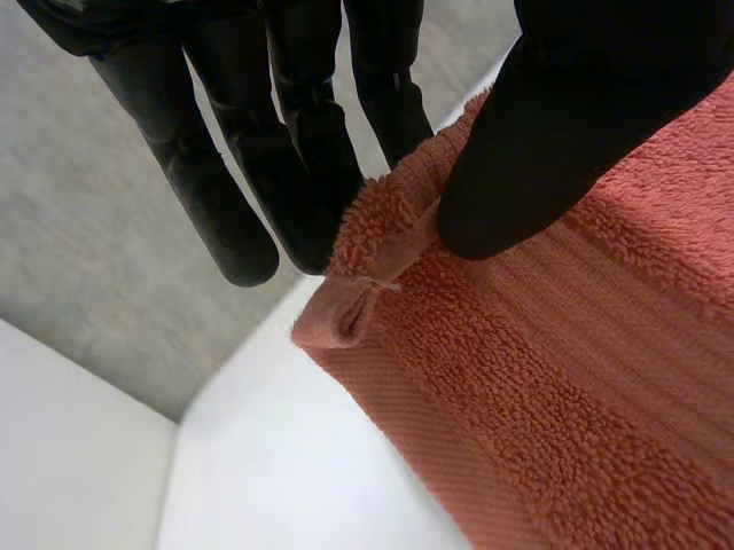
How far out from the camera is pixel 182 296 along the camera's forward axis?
545 millimetres

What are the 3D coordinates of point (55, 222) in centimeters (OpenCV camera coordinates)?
(-34.1, -6.1, 48.7)

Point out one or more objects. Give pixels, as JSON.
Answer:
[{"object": "terry cloth", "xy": [572, 377]}]

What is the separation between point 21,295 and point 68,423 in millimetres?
168

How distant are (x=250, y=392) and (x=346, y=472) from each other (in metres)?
0.215

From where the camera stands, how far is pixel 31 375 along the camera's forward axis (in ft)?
1.476

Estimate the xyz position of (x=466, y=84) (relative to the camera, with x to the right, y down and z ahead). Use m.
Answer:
(0.127, -0.252, 0.579)

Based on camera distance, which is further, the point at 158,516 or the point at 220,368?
the point at 220,368

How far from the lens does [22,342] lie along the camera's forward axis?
0.479 m

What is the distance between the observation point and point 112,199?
1.633ft

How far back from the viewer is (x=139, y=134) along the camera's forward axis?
0.489 m

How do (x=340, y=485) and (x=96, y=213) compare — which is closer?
(x=340, y=485)

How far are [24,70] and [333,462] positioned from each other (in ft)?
1.599

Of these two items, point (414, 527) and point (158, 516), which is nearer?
point (414, 527)

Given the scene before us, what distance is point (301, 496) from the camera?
26.7 centimetres

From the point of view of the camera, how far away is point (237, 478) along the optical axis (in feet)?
1.122

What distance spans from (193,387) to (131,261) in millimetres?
176

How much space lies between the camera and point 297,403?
35.0cm
